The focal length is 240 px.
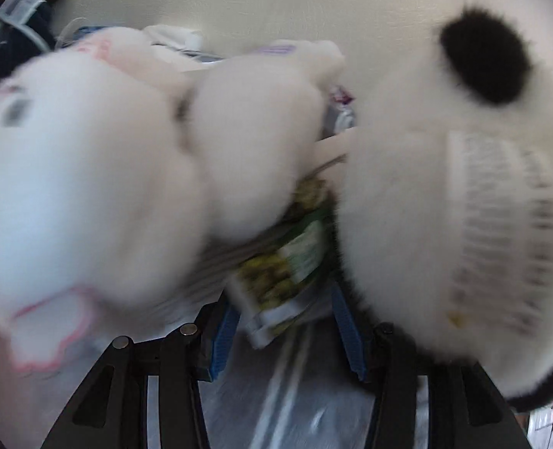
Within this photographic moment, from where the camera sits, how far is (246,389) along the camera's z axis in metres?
0.141

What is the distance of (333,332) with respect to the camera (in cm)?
18.9

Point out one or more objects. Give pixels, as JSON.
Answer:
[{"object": "white plush", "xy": [81, 182]}, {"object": "panda plush", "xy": [461, 182]}]

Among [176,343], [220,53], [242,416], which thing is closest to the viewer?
[176,343]

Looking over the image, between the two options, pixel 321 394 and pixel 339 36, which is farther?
pixel 339 36

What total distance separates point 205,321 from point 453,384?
0.303 feet

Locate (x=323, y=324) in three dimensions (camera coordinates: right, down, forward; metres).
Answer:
(0.040, 0.087, 0.191)

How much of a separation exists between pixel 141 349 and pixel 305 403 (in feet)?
0.454

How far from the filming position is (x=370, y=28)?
32.6 centimetres

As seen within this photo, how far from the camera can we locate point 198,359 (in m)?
0.069

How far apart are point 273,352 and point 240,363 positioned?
0.027 m

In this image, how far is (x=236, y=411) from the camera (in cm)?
12.8

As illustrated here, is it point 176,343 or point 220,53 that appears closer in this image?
point 176,343

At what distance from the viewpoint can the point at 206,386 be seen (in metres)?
0.133

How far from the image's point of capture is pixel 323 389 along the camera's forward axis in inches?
6.14

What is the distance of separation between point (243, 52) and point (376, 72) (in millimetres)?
292

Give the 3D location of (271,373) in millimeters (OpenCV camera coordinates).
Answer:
(-4, 112, 154)

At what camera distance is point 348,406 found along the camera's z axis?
0.150 m
